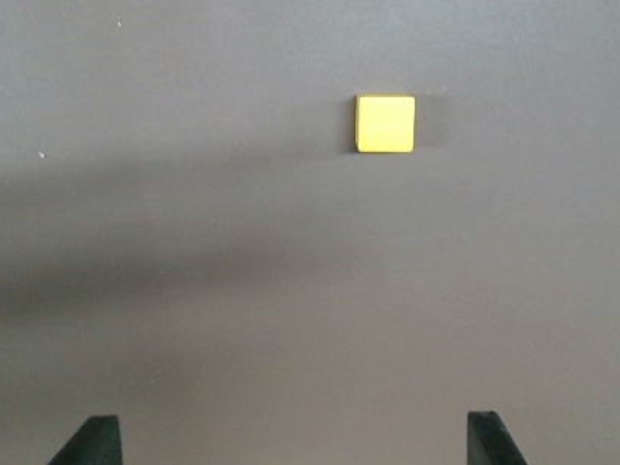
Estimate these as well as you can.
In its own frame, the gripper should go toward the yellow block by 0.061m to the right and 0.100m up.
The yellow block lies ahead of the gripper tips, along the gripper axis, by 0.383m.
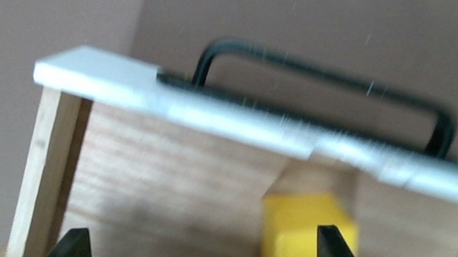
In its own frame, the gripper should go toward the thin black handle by 0.139m to the right and 0.026m up.
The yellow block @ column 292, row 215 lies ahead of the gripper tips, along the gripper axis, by 0.073m.
